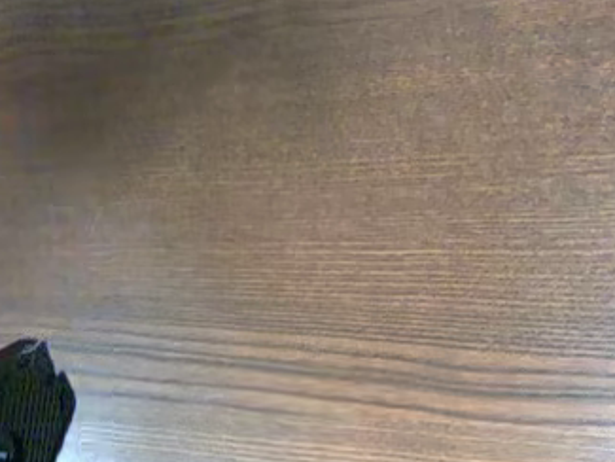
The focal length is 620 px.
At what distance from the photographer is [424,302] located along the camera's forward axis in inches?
9.99

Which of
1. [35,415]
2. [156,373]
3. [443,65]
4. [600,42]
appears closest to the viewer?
[35,415]

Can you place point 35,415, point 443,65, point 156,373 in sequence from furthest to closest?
point 156,373
point 443,65
point 35,415

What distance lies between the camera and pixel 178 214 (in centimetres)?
29.8

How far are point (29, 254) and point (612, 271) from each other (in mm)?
282

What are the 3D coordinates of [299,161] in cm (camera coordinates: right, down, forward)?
(-0.3, -3.1, 27.3)

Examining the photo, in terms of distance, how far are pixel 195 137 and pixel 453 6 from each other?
0.131 meters

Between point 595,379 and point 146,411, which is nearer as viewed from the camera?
point 595,379

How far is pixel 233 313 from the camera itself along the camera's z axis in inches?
11.33

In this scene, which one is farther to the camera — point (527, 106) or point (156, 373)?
point (156, 373)

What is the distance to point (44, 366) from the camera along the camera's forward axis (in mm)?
95

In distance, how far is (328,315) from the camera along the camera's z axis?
0.270 meters

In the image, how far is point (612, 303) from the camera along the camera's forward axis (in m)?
0.226

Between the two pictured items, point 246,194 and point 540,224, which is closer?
point 540,224

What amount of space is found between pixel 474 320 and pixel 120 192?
181mm

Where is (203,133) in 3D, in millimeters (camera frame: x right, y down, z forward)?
(-48, -46, 292)

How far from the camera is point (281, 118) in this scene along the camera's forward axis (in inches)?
10.89

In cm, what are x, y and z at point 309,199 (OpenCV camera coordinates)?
(0.1, -1.4, 27.2)

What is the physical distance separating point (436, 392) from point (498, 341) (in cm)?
3.4

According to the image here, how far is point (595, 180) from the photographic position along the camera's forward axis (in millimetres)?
228

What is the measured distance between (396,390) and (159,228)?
0.135m

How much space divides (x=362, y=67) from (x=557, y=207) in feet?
0.328

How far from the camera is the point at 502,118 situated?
0.787ft
